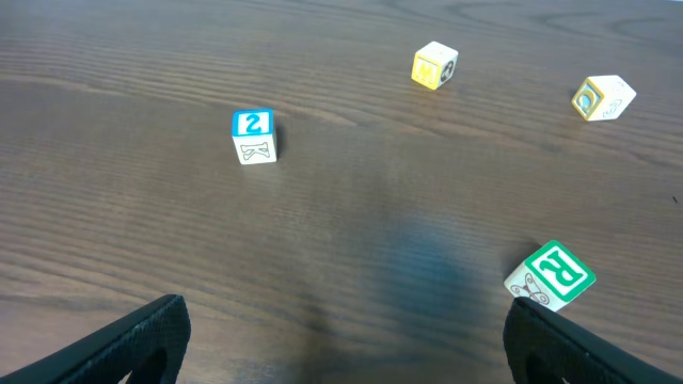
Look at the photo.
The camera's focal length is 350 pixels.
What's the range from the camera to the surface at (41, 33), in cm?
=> The distance from the camera to the surface at (41, 33) is 38.6 cm.
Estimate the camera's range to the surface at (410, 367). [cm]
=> The surface at (410, 367) sits 18.9 cm from the camera.
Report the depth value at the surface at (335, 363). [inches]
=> The camera is separated from the surface at (335, 363) by 7.5 in.
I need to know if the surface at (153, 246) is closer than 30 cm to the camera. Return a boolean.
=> True
